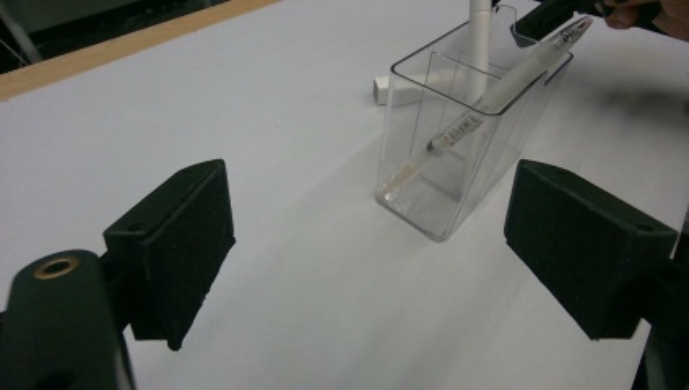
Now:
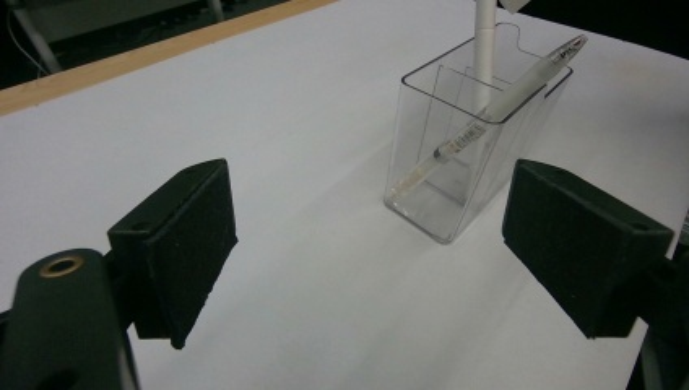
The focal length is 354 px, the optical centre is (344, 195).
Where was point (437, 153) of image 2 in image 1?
[431, 146]
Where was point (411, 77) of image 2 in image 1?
[402, 65]
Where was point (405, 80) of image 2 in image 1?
[394, 68]
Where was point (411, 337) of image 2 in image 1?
[406, 341]
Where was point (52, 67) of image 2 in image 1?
[33, 58]
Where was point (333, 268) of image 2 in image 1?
[323, 270]
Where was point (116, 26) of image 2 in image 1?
[100, 15]
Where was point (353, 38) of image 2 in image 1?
[343, 23]
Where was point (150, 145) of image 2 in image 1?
[129, 141]
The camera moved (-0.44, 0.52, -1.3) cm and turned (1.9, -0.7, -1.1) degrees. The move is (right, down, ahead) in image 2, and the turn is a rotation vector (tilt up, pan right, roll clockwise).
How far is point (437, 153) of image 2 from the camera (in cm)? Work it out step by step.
Same point in image 1: (431, 146)
Lens distortion: small
Corrected for the turn = (431, 146) rotated by (-1.9, 0.7, 1.1) degrees = (436, 159)
Shift in y = 159 − 153 = 6 px, too small to triangulate
Depth ≈ 20.3 cm
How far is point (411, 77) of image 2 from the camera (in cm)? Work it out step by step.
Same point in image 1: (402, 65)
Lens distortion: small
Corrected for the turn = (402, 65) rotated by (-1.9, 0.7, 1.1) degrees = (408, 79)
Shift in x = 408 − 411 = -3 px, too small to triangulate
Depth ≈ 20.3 cm
